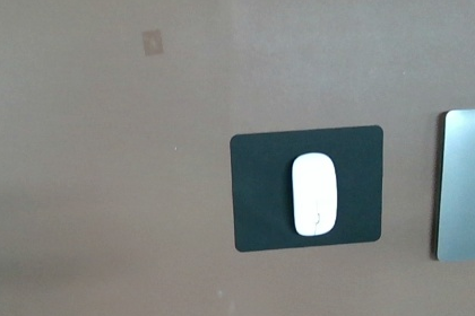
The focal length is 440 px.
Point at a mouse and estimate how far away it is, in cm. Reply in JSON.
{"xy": [313, 168], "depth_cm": 58.3}
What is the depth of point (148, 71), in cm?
55.5
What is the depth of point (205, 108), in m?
0.568
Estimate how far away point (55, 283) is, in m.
0.612
